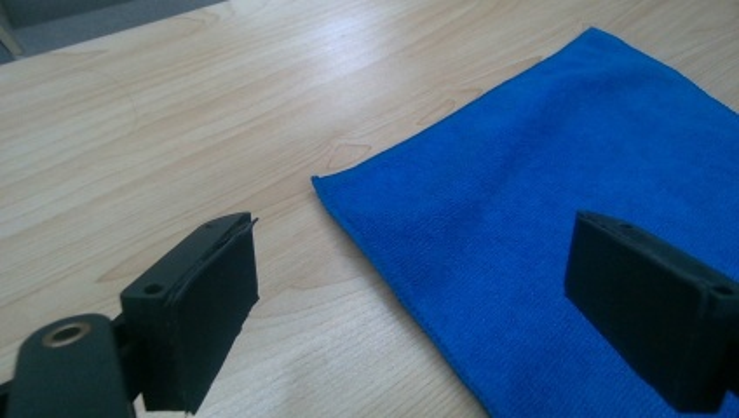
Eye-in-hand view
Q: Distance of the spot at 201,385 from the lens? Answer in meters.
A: about 0.073 m
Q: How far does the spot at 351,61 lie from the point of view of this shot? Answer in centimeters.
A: about 27.5 cm
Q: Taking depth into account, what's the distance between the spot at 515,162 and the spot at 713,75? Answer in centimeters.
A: about 21.9 cm
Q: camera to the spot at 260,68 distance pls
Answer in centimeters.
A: about 26.3 cm
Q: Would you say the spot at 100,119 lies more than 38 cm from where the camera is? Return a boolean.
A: false
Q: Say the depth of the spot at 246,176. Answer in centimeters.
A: about 21.4 cm
